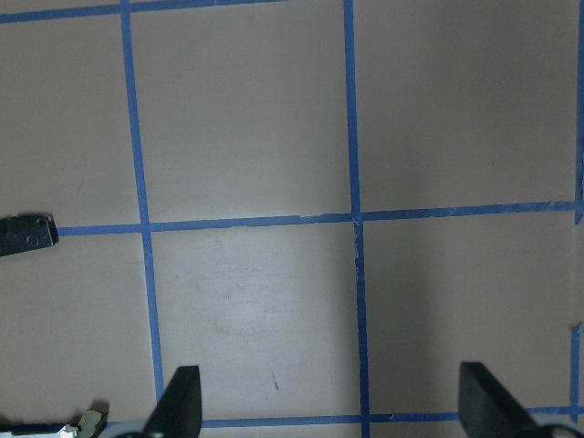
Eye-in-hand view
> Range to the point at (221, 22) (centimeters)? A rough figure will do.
45 cm.
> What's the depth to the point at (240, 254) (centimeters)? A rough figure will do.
I'd say 48 cm.
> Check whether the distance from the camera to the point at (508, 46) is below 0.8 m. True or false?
True.
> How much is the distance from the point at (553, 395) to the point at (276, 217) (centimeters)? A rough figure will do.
My estimate is 38 cm.
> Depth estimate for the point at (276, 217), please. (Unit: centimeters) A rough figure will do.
About 47 cm.
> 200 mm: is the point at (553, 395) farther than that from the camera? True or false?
True.
